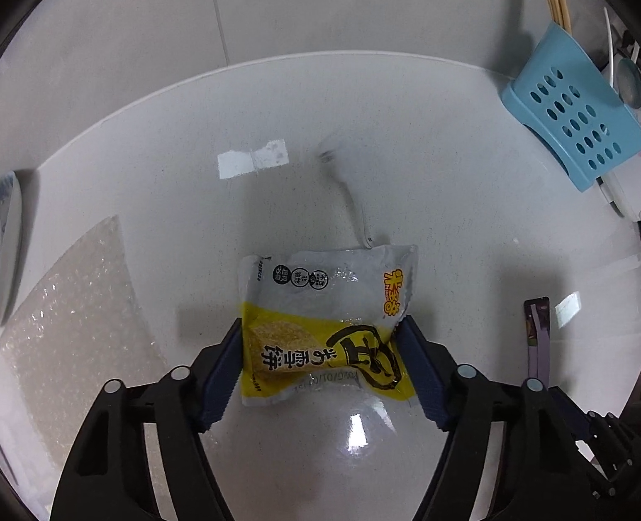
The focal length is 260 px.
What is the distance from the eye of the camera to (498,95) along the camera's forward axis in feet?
0.62

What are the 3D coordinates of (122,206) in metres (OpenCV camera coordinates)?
(-0.135, -0.037, 0.132)

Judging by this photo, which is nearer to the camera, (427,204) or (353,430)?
(353,430)

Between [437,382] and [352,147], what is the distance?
138 mm

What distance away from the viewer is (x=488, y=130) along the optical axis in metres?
0.17

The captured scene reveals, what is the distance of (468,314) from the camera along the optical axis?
0.13 meters

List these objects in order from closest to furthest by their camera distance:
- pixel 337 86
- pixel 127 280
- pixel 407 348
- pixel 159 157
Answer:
1. pixel 407 348
2. pixel 127 280
3. pixel 159 157
4. pixel 337 86

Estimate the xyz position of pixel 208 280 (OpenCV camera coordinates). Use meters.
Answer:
(-0.059, 0.011, 0.125)

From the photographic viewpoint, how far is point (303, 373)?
0.11m

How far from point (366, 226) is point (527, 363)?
14.9 cm

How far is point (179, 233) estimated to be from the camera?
5.14 inches

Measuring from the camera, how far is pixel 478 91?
186 mm

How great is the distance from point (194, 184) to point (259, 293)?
8.2 cm

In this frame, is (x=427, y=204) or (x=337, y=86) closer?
(x=427, y=204)

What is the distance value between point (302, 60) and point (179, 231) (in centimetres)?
17.6

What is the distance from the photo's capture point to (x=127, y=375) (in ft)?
0.35

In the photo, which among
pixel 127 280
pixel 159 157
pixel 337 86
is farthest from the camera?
pixel 337 86

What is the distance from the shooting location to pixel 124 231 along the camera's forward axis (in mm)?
128

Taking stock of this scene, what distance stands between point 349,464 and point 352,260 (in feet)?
0.37

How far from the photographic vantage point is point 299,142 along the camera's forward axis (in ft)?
0.49

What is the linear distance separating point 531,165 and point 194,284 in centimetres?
28.7

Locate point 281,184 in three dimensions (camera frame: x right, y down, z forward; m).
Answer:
(-0.022, -0.043, 0.141)

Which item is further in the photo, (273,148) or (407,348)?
(273,148)
